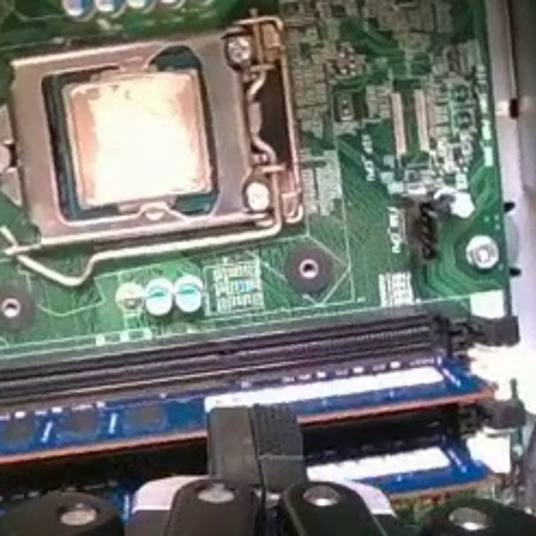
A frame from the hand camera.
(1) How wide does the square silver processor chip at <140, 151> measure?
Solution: Roughly 32 millimeters.
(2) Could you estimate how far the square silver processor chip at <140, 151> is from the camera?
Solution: Roughly 207 millimeters.
